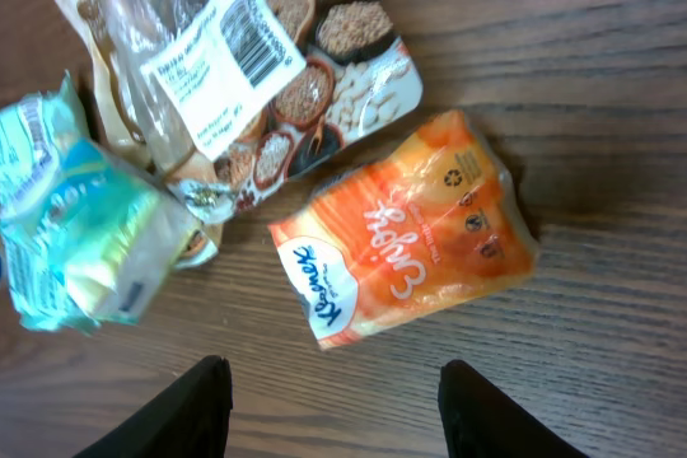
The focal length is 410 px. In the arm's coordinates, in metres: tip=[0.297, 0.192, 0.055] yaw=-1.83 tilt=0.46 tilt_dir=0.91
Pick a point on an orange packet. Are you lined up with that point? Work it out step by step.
Orange packet: at (409, 242)
Spot straight below the gripper: (387, 314)
Offset right in the picture ≈ 0.006 m
Offset up in the picture ≈ 0.024 m
Picture right, in the arm's axes = (cos(yaw), sin(yaw)) = (cos(-1.83), sin(-1.83)) = (-0.256, -0.967)
Picture up, in the arm's axes = (-sin(yaw), cos(yaw)) = (0.967, -0.256)
Move = offset right × picture right + offset up × picture up = 0.006 × (-0.256, -0.967) + 0.024 × (0.967, -0.256) = (0.022, -0.012) m
Goal = tip + move = (0.297, 0.192) + (0.022, -0.012) = (0.319, 0.180) m
Distance to move = √(0.022² + (-0.012)²) = 0.025 m
Lined up (within 0.02 m)? 0.025 ≥ 0.02, so no
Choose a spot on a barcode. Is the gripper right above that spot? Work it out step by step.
Barcode: at (258, 57)
Spot straight below the gripper: (387, 314)
Offset right in the picture ≈ -0.037 m
Offset up in the picture ≈ 0.075 m
Picture right, in the arm's axes = (cos(yaw), sin(yaw)) = (cos(-1.83), sin(-1.83)) = (-0.256, -0.967)
Picture up, in the arm's axes = (-sin(yaw), cos(yaw)) = (0.967, -0.256)
Move = offset right × picture right + offset up × picture up = -0.037 × (-0.256, -0.967) + 0.075 × (0.967, -0.256) = (0.082, 0.017) m
Goal = tip + move = (0.297, 0.192) + (0.082, 0.017) = (0.379, 0.209) m
Distance to move = √(0.082² + 0.017²) = 0.084 m
Lined up (within 0.02 m)? 0.084 ≥ 0.02, so no
